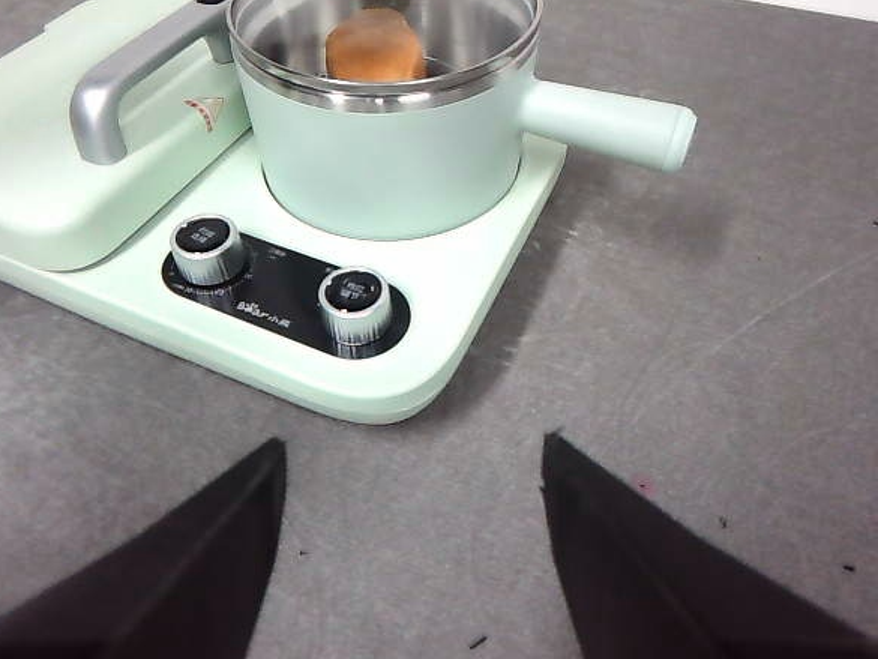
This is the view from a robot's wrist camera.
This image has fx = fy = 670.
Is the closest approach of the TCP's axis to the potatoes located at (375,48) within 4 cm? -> No.
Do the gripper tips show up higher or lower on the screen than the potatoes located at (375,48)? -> Lower.
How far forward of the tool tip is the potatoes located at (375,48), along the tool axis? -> About 25.2 cm.
